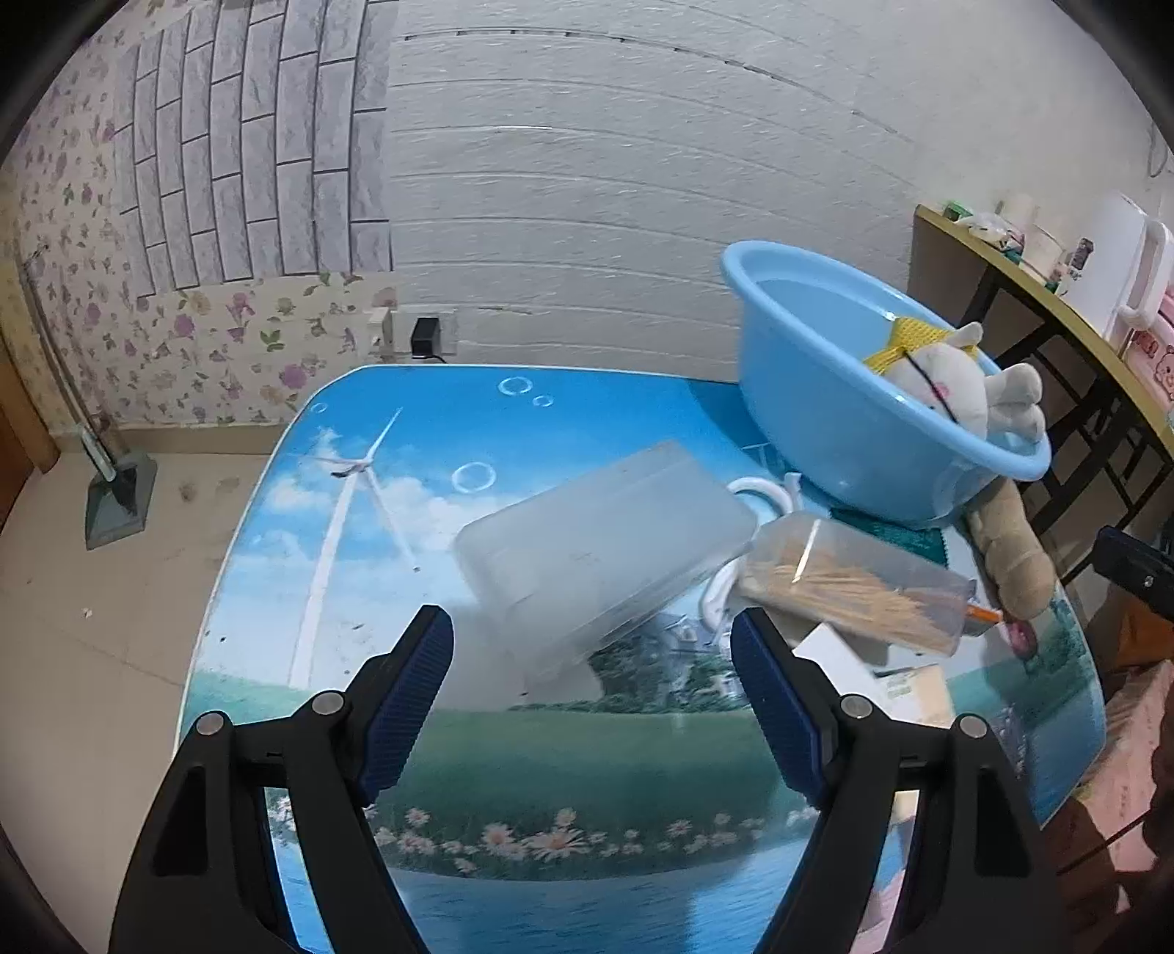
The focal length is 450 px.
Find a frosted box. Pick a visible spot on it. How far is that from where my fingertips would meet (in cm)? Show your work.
Where the fingertips would meet: pixel (586, 608), depth ≈ 13.1 cm
Frosted box: pixel (602, 544), depth ≈ 16.1 cm
Forward = object depth - fingertip depth = 16.1 - 13.1 = 3.0 cm
Right of the fingertips ≈ 0.6 cm
Down from the fingertips ≈ -1.6 cm
Total distance = √(forward² + right² + down²) = √(3.0² + 0.6² + (-1.6)²) = 3.5 cm
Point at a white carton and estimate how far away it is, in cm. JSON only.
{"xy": [839, 662], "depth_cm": 12.8}
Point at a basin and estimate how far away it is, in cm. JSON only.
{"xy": [830, 419], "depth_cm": 19.4}
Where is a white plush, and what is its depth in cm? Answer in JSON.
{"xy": [954, 390], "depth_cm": 19.1}
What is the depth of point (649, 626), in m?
0.174
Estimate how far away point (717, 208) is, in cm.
58.1
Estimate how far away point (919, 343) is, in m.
0.218
